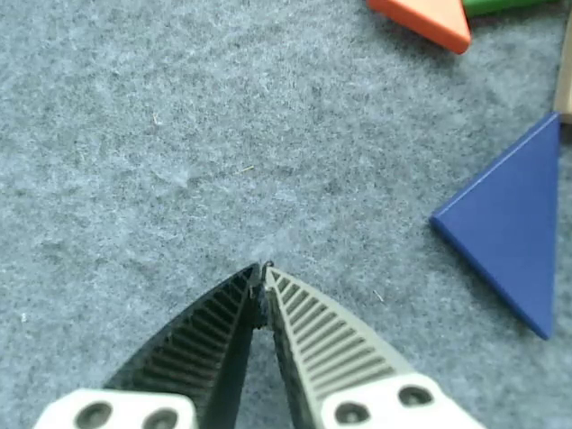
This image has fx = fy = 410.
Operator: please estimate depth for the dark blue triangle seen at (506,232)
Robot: 0.117 m
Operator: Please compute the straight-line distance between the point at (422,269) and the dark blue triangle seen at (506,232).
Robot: 0.026 m
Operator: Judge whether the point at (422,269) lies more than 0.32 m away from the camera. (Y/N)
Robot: N
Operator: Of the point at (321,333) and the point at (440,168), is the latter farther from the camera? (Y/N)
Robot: Y
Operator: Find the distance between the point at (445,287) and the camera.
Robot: 0.127 m
